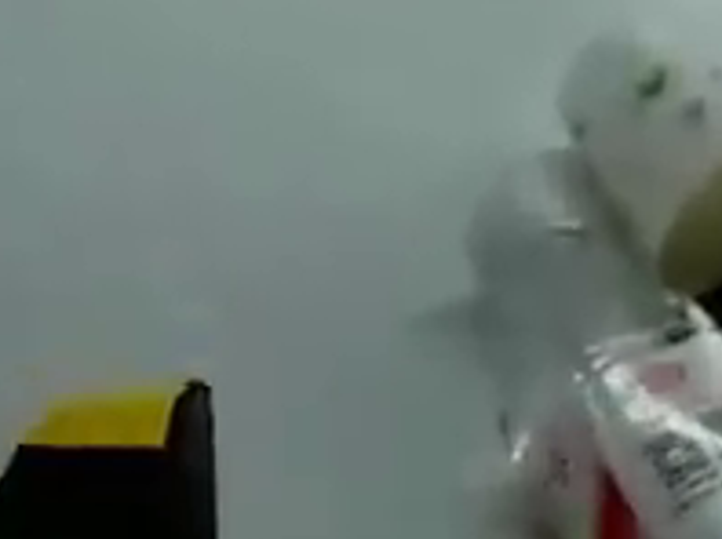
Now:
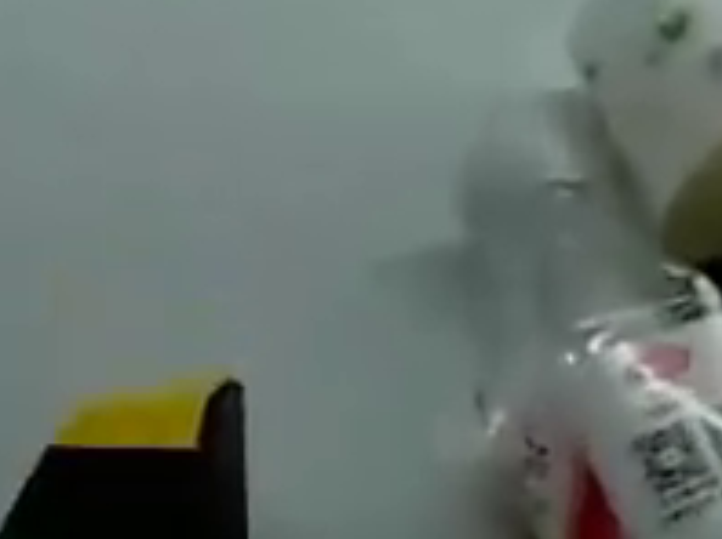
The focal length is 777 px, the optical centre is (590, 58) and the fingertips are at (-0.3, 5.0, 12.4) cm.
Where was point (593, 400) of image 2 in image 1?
[604, 413]
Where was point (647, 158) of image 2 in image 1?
[638, 204]
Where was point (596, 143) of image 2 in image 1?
[591, 194]
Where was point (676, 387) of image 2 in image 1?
[675, 397]
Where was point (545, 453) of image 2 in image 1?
[566, 464]
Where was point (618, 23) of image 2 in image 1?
[602, 84]
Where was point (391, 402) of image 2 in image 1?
[420, 437]
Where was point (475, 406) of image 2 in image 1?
[499, 433]
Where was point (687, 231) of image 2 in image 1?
[680, 266]
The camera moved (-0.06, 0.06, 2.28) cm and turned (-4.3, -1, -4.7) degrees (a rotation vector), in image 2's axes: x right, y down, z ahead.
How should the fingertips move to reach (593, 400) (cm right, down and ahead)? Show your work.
Same point in image 1: (604, 413)
Lens distortion: too large to triangulate
Depth by eye ≈ 13.0 cm
Right of the camera ≈ 0.1 cm
Down from the camera ≈ 6.2 cm
From the fingertips = (right, down, depth) - fingertips = (0.1, 6.2, 13.0) - (-0.3, 5.0, 12.4) = (0.4, 1.2, 0.6) cm
Between the fingers? maybe
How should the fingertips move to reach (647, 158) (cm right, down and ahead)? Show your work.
Same point in image 1: (638, 204)
Lens distortion: too large to triangulate
Depth by eye ≈ 20.6 cm
Right of the camera = (x - centre x) * depth / focal length = (647 - 590) * 20.6 / 777 = 1.5 cm
Down from the camera = (y - centre y) * depth / focal length = (158 - 58) * 20.6 / 777 = 2.7 cm
From the fingertips = (right, down, depth) - fingertips = (1.5, 2.7, 20.6) - (-0.3, 5.0, 12.4) = (1.8, -2.3, 8.2) cm
Between the fingers? no
